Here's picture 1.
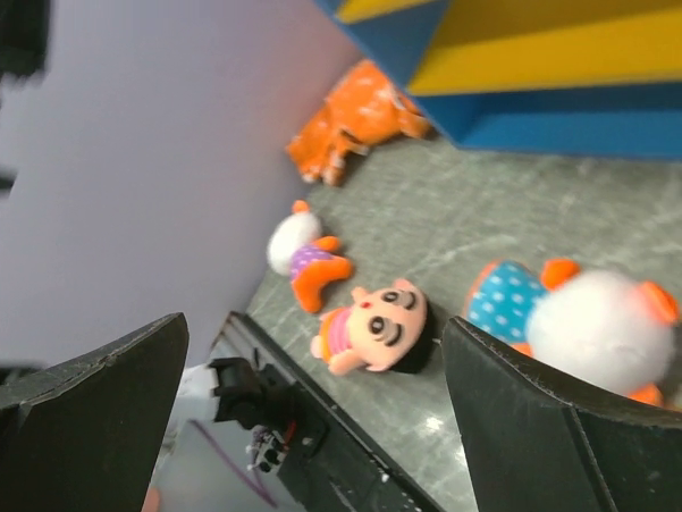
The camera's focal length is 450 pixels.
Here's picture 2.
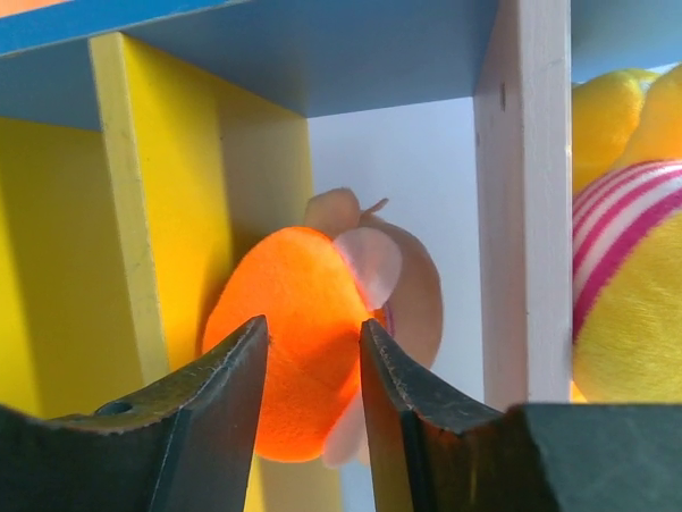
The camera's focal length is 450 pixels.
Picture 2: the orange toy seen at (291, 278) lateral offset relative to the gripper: Left 8 millimeters
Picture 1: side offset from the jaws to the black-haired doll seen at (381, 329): Right 67 millimeters
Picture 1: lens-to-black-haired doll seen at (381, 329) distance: 523 millimeters
